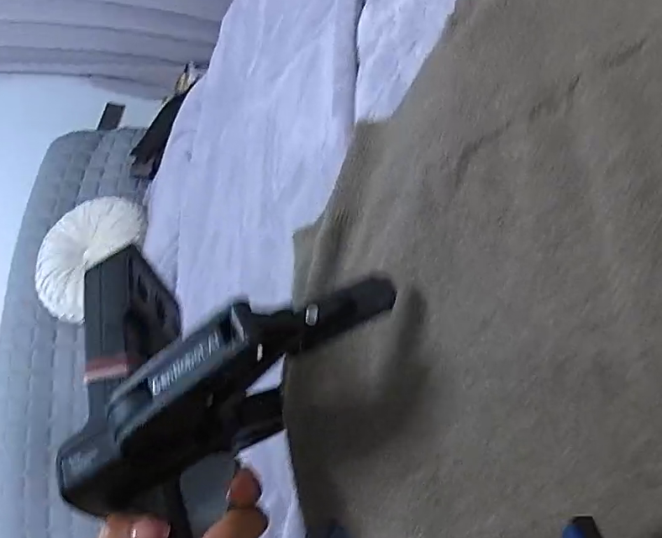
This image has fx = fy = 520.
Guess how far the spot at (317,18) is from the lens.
The camera is 0.520 m from the spot at (317,18).
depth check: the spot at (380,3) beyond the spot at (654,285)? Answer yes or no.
Yes.
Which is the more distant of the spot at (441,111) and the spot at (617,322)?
That's the spot at (441,111).
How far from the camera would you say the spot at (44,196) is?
1.574 m, roughly.
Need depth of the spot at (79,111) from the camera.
Depth: 1.999 m.
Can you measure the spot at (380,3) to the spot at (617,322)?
It's about 0.349 m.
